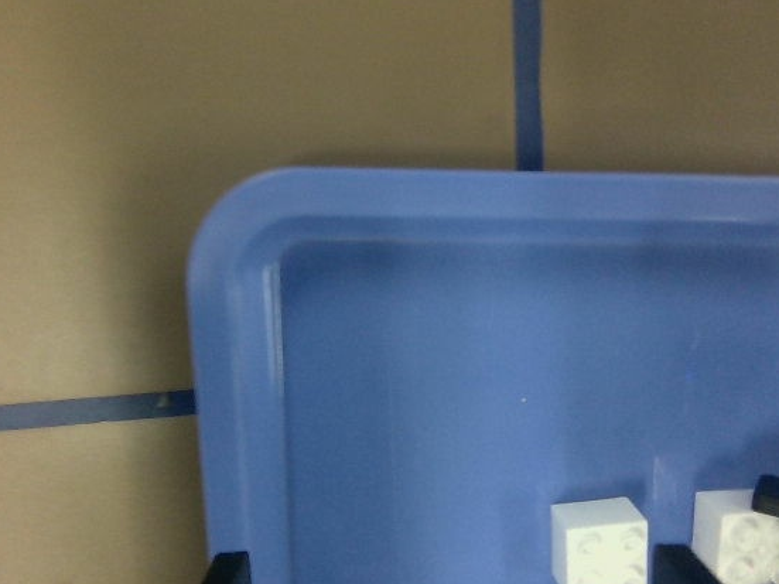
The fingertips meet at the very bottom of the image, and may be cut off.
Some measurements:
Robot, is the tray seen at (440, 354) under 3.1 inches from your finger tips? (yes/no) no
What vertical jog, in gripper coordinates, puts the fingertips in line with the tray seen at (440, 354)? up by 1.4 inches
